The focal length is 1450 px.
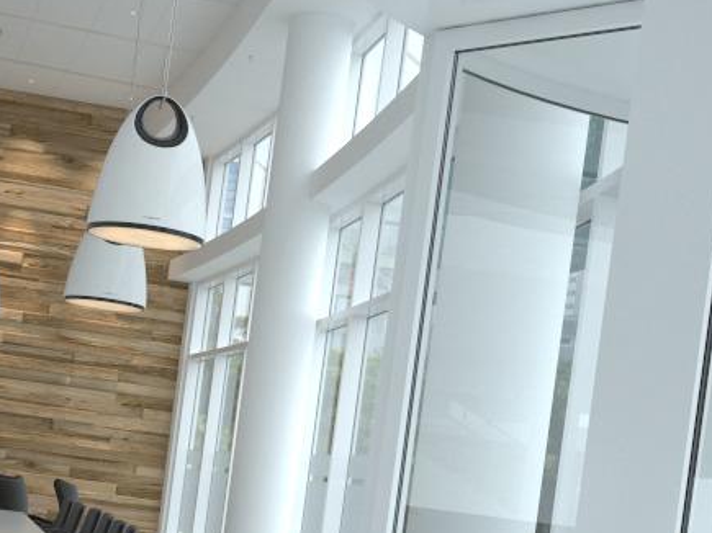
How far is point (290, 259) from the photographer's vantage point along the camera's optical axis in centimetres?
1466

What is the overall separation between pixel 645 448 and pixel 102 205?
333 inches

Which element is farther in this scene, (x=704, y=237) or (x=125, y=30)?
(x=125, y=30)

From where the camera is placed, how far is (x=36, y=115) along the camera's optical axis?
2169 centimetres

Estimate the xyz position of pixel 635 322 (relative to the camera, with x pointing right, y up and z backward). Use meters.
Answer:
(0.44, -0.09, -2.38)

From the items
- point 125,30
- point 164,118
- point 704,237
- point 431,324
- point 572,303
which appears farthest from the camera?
point 164,118

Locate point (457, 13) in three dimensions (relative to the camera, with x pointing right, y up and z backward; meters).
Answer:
(0.35, 0.87, -5.35)

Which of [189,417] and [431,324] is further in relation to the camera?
[189,417]

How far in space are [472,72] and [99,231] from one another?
5.68 meters

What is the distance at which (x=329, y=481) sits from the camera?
13.7m

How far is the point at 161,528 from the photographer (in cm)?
2110

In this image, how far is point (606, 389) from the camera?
238 centimetres

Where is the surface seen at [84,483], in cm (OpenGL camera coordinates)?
(-402, -317, -2112)

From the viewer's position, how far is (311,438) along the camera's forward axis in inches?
605

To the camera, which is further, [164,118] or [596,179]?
[164,118]

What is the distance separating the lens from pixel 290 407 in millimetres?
14488

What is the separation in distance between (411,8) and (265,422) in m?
9.43

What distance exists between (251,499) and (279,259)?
2.42 m

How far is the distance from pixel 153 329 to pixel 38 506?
3146mm

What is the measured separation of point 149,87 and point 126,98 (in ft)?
2.92

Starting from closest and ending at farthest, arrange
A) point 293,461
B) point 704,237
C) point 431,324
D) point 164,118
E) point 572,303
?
point 704,237 < point 572,303 < point 431,324 < point 293,461 < point 164,118

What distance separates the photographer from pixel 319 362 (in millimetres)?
15485

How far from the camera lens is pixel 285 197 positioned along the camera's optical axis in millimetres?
14779
